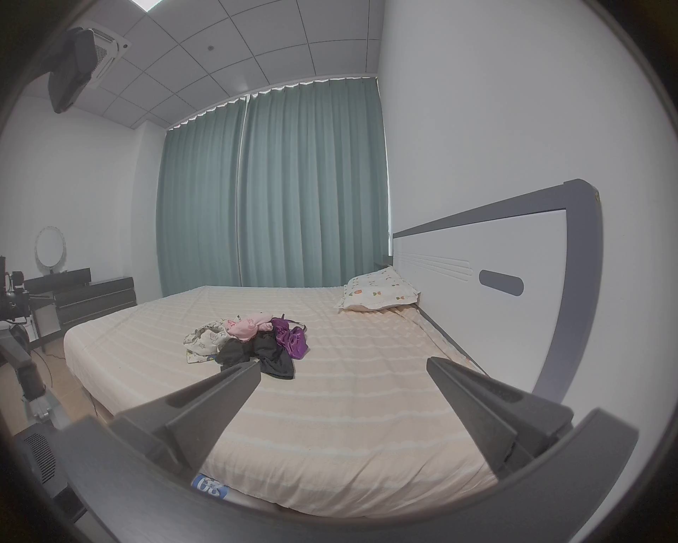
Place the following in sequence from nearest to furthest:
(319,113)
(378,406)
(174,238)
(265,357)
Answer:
(378,406) → (265,357) → (319,113) → (174,238)

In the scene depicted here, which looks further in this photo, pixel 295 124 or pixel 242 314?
pixel 295 124

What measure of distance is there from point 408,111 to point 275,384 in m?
1.536

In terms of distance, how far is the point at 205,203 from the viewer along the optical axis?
1.958 metres

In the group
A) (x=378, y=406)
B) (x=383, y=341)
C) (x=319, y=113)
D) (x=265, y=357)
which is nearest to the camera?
(x=378, y=406)

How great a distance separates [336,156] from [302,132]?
519 millimetres

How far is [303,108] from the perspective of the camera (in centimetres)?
171.1

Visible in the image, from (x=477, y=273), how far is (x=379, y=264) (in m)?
1.341

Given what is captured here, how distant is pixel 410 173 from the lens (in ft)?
3.318

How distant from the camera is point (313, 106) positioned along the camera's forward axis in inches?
66.98

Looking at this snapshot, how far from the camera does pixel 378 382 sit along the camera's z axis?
0.437m

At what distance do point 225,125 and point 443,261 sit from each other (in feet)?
9.607

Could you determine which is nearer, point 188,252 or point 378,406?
point 378,406

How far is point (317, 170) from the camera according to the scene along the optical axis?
5.970 feet

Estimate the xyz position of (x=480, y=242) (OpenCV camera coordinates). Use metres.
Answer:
(0.386, -0.080, 0.418)

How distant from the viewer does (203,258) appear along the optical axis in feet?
6.793

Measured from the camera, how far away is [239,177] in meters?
1.879

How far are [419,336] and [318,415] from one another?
0.491 metres

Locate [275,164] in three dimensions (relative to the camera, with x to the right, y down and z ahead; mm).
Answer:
(-710, -1214, 1835)

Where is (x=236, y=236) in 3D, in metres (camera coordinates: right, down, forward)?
(-1.209, -0.425, 1.984)

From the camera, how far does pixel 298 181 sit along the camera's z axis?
6.071ft

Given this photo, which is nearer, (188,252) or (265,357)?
(265,357)

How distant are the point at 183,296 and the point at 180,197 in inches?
65.39
